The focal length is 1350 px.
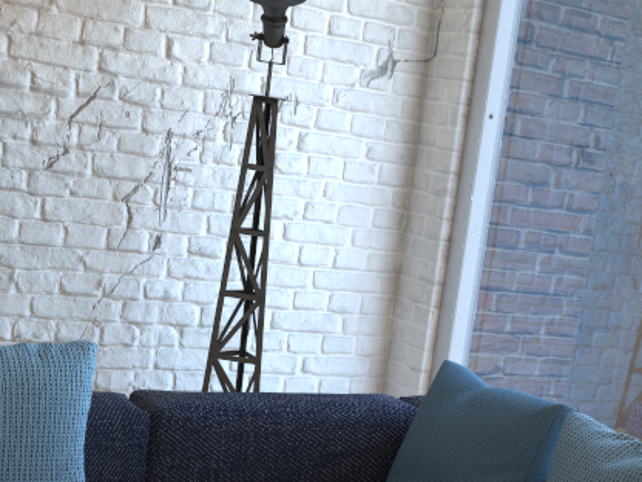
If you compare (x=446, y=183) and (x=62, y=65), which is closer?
(x=62, y=65)

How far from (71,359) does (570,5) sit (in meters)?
1.96

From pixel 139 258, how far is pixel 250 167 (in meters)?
0.52

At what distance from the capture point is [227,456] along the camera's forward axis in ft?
11.0

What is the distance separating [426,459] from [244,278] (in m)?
1.02

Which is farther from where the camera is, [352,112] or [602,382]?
[352,112]

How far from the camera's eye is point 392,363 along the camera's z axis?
184 inches

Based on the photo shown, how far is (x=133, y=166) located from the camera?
166 inches

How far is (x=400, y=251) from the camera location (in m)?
4.69

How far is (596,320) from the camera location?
3.89m

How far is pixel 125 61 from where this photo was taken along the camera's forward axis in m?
4.17

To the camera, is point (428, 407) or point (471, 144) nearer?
point (428, 407)

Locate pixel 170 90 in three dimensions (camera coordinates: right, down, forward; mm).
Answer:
(-450, -445, 4242)

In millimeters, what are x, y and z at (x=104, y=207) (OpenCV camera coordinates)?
(-651, -91, 4191)

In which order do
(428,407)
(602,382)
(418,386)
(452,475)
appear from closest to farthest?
(452,475), (428,407), (602,382), (418,386)

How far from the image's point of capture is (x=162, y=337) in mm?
4327

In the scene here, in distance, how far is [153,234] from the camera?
14.0ft

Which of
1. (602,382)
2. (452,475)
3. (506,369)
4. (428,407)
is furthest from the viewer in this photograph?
(506,369)

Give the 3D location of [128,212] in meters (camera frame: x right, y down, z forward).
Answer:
(-0.58, -0.08, 4.23)

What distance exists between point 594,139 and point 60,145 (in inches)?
61.7

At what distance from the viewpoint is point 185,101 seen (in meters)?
4.27

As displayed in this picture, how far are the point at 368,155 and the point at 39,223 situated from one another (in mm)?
1124

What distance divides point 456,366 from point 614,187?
78 cm
